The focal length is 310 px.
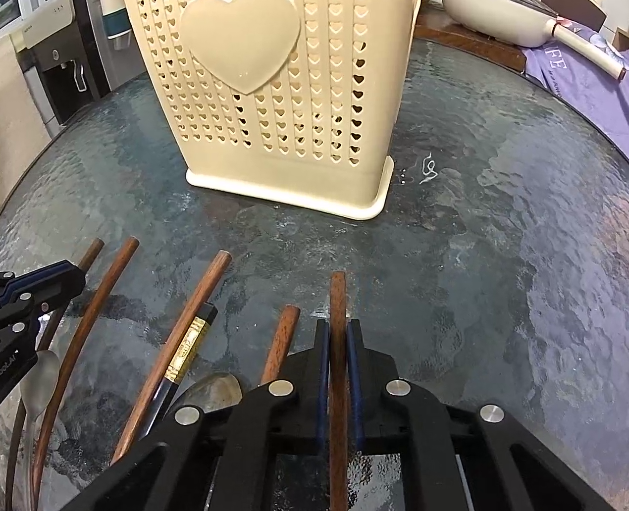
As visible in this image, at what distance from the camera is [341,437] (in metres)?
0.103

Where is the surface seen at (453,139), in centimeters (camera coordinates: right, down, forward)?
(11.1, -9.4, 21.5)

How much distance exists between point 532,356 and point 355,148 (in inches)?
5.30

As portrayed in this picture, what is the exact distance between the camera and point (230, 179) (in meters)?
0.181

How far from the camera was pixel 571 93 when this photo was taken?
0.381 metres

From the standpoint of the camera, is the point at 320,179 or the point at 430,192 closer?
the point at 320,179

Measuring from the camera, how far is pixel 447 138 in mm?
215

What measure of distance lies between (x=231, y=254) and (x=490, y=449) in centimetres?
14.5

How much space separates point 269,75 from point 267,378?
12.5cm

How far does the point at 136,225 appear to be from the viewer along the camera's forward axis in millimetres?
176

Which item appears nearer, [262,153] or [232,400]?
[232,400]

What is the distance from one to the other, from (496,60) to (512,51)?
45 millimetres

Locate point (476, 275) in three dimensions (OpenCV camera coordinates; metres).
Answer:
(0.085, 0.011, 0.145)

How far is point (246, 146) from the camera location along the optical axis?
0.152 m

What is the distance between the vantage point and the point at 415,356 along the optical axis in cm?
12.4

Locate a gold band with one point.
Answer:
(186, 341)

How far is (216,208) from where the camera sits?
0.587ft

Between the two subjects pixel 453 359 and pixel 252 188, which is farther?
pixel 252 188
